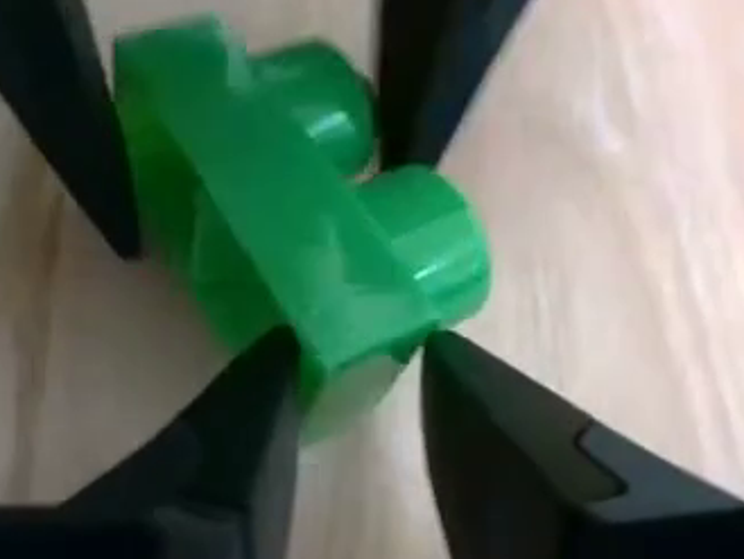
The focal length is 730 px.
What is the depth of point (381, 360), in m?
0.10
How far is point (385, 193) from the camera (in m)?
0.11
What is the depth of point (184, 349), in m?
0.13
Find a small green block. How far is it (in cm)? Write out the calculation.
Location: (324, 252)
Edge pixels: (146, 32), (412, 353)
Apparent span = sqrt((412 - 146)^2 + (353 - 32)^2) = 417 px
Physical span ≈ 6.0 cm
Depth = focal length * physical span / apparent span = 730 * 6.0 / 417 = 10.5 cm
